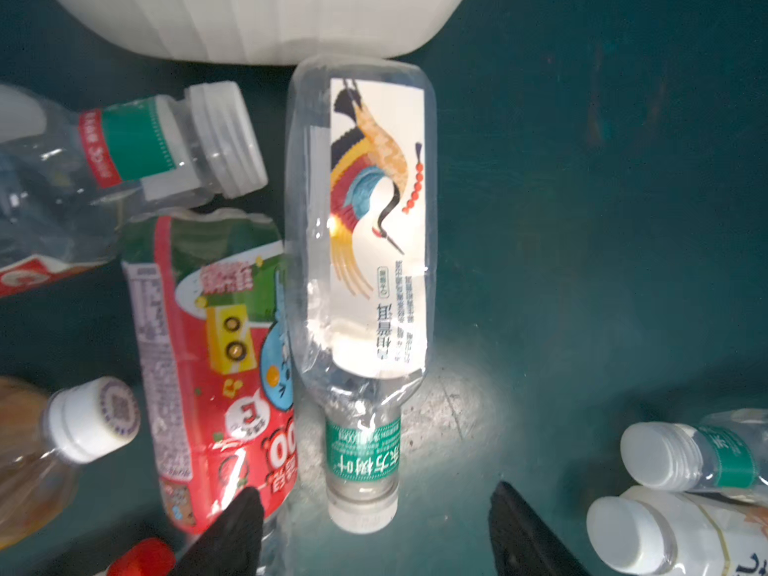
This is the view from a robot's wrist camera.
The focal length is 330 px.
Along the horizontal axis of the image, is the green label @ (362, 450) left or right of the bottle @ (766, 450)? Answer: Left
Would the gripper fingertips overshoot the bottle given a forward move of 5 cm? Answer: Nope
